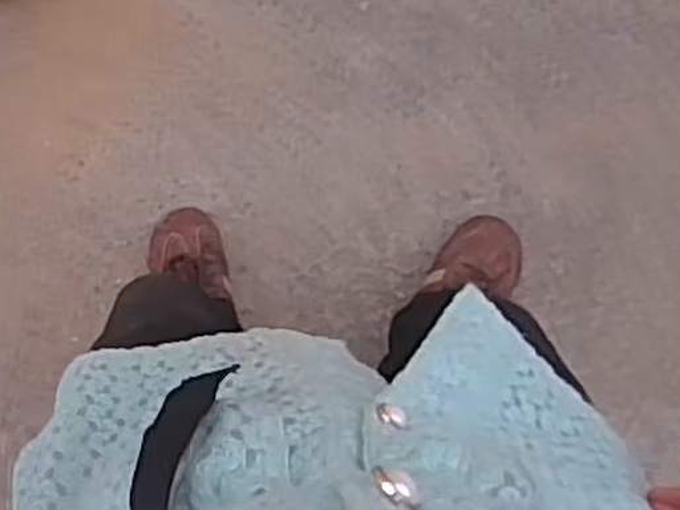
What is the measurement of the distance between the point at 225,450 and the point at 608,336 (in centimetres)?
94.3

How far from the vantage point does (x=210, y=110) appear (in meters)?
1.189

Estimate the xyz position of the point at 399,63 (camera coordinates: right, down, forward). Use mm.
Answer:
(74, -248, 1205)

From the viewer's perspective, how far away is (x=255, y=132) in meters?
1.200

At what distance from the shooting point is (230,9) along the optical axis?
3.837 ft

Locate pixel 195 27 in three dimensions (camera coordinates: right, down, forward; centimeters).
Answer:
(-18.5, -29.7, 117.0)

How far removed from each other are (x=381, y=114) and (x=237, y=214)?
22.9 cm

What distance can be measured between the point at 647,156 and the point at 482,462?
92.8cm

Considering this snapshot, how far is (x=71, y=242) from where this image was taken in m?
1.192

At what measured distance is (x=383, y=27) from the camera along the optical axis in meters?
1.194

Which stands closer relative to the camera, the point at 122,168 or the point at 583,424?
the point at 583,424

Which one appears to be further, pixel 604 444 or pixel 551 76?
pixel 551 76

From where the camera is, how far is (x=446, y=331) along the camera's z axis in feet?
1.974

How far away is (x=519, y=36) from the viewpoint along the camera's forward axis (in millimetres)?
1218

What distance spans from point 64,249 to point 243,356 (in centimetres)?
66.9

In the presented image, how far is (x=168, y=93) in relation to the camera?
1179mm

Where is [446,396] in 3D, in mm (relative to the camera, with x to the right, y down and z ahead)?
(55, 75, 537)

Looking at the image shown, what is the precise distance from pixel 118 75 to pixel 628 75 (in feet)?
2.141

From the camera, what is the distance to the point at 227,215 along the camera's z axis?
1.214 metres

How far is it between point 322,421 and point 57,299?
82.9 cm
